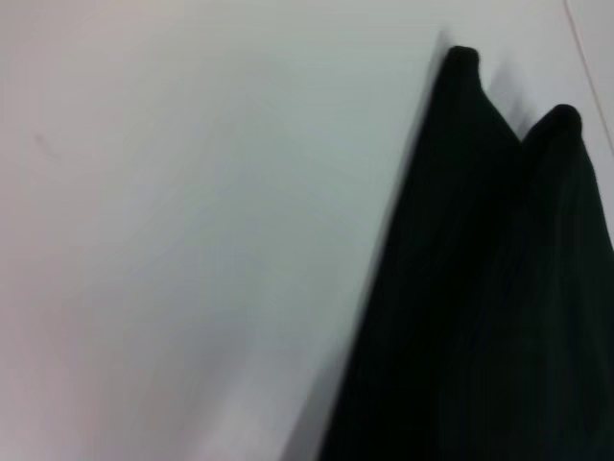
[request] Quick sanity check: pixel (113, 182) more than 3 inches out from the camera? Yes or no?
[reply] yes
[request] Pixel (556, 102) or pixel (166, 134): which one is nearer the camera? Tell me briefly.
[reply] Pixel (166, 134) is closer.
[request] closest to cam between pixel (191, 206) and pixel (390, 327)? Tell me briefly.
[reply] Pixel (191, 206) is in front.
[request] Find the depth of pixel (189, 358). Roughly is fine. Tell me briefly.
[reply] 6 inches from the camera.
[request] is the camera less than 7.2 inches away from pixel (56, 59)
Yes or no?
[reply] yes
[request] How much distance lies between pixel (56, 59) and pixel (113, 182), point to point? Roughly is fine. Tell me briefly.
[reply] About 1 inch apart.
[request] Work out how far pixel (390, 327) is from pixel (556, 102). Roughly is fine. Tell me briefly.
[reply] Estimated: 8 inches.
